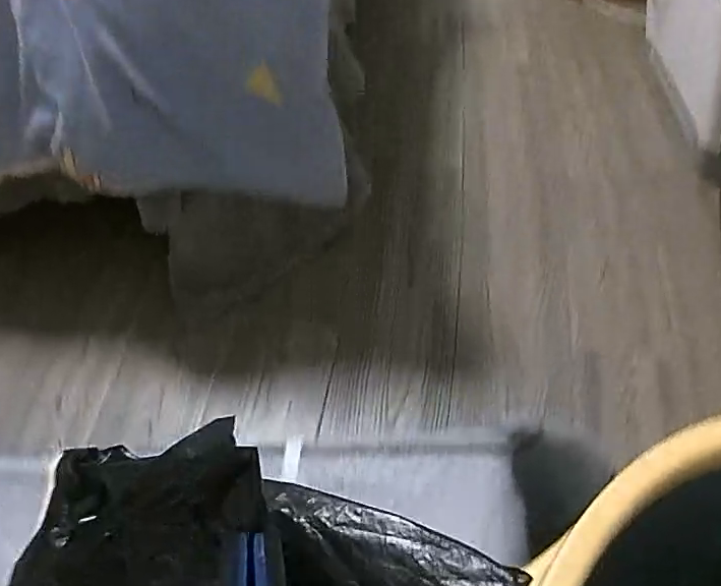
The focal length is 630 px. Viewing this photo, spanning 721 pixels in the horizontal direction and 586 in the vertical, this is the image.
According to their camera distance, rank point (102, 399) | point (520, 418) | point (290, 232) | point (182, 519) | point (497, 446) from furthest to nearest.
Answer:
point (290, 232) > point (102, 399) > point (520, 418) > point (497, 446) > point (182, 519)

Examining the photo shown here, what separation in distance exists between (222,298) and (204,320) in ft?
0.104

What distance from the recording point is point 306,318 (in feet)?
2.187

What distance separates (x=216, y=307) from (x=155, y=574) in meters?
0.587

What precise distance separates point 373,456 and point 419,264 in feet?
1.423

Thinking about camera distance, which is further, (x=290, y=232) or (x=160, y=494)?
(x=290, y=232)

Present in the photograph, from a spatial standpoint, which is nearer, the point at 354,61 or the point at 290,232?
the point at 290,232

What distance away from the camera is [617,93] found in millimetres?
934

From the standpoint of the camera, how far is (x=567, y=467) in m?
0.374

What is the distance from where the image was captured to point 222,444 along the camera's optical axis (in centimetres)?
12.8

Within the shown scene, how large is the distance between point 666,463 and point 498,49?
97.2 cm

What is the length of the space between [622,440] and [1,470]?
0.507 metres

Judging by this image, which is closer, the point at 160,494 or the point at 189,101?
the point at 160,494

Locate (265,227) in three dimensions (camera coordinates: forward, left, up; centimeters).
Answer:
(66.6, 10.0, 7.1)

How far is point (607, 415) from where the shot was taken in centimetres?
55.1

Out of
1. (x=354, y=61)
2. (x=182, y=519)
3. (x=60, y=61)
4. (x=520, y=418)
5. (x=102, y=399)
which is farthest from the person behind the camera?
(x=354, y=61)

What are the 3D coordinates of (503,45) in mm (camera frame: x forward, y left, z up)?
(1069, -274, 457)

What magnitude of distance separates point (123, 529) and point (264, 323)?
555mm

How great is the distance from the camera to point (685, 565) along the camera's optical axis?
0.312 metres

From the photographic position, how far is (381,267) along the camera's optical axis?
70.8 cm

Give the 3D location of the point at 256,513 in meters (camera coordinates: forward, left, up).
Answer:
(0.116, 0.020, -0.043)

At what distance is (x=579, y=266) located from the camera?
683 mm

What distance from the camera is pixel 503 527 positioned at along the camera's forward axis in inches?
10.24
